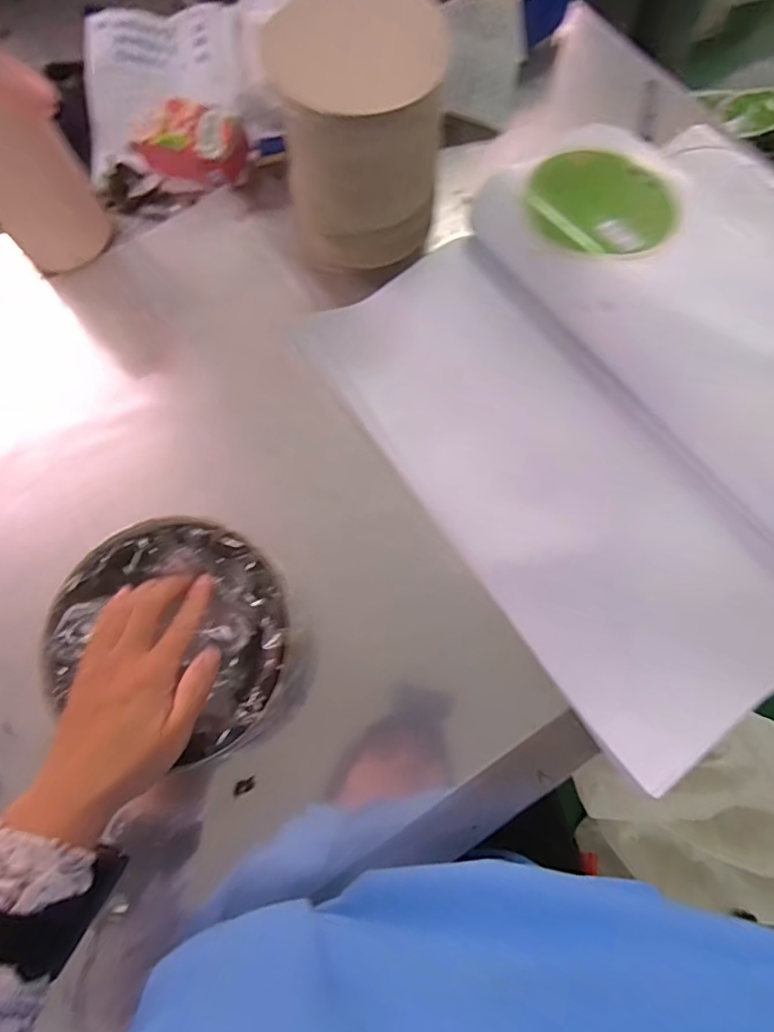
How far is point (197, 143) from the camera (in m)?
0.560
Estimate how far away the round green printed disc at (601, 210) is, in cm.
48.1
